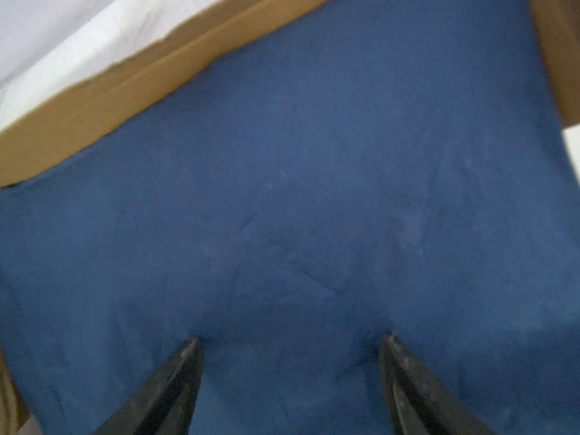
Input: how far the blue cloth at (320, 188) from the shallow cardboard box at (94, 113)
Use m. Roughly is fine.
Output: 0.08
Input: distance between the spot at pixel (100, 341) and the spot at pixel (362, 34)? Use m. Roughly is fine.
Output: 0.14
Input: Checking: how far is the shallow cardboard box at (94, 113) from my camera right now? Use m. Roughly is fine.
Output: 0.08
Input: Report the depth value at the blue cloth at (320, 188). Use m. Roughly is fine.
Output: 0.08
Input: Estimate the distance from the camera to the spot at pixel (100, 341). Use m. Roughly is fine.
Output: 0.09
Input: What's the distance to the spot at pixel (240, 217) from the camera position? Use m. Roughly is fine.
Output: 0.09
